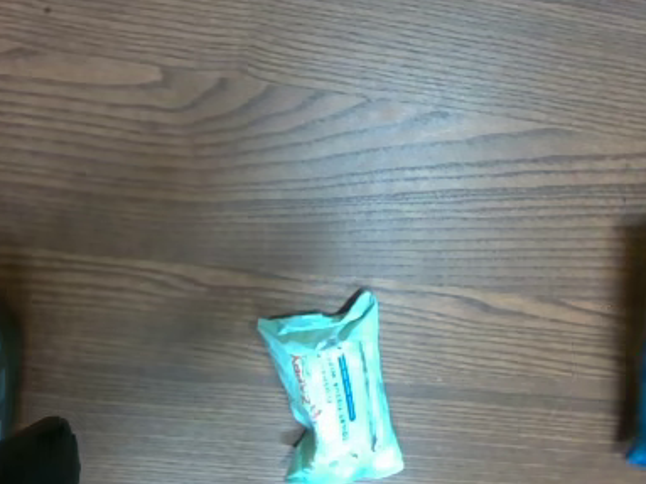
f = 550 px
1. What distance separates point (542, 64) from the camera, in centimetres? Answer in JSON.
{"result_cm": 36.9}
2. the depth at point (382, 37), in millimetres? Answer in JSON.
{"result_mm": 360}
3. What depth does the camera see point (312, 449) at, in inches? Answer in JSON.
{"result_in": 13.8}
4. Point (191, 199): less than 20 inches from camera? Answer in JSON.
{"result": true}
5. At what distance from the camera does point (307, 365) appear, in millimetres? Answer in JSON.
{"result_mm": 343}
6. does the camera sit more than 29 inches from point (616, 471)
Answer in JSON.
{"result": false}
